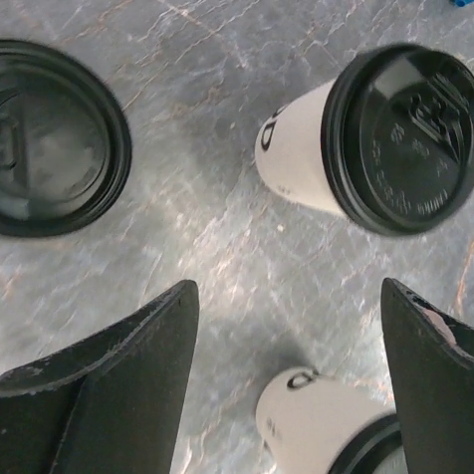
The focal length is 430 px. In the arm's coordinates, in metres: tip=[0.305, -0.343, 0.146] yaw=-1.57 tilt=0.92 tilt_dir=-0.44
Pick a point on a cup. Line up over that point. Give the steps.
Cup: pixel (329, 431)
Spot straight below the gripper: (183, 253)
Offset right in the image ≈ 0.054 m
Offset up in the image ≈ -0.092 m
Image right, in the arm's axes = (cos(yaw), sin(yaw)) = (cos(-1.57), sin(-1.57)) = (0.001, -1.000)
Image up, in the arm's axes = (-sin(yaw), cos(yaw)) = (1.000, 0.001)
Move = offset right × image right + offset up × image up = 0.054 × (0.001, -1.000) + (-0.092) × (1.000, 0.001) = (-0.092, -0.054) m
Target = tip + move = (0.305, -0.343) + (-0.092, -0.054) = (0.213, -0.397) m
Distance to move = √((-0.092)² + (-0.054)²) = 0.107 m
Lined up to begin with (within 0.02 m)? 0.107 ≥ 0.02, so no
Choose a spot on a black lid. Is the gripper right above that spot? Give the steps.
Black lid: pixel (405, 125)
Spot straight below the gripper: (183, 253)
Offset right in the image ≈ 0.066 m
Offset up in the image ≈ 0.063 m
Image right, in the arm's axes = (cos(yaw), sin(yaw)) = (cos(-1.57), sin(-1.57)) = (0.001, -1.000)
Image up, in the arm's axes = (-sin(yaw), cos(yaw)) = (1.000, 0.001)
Move = offset right × image right + offset up × image up = 0.066 × (0.001, -1.000) + 0.063 × (1.000, 0.001) = (0.063, -0.066) m
Target = tip + move = (0.305, -0.343) + (0.063, -0.066) = (0.368, -0.409) m
Distance to move = √(0.063² + (-0.066)²) = 0.091 m
Lined up (within 0.02 m)? 0.091 ≥ 0.02, so no
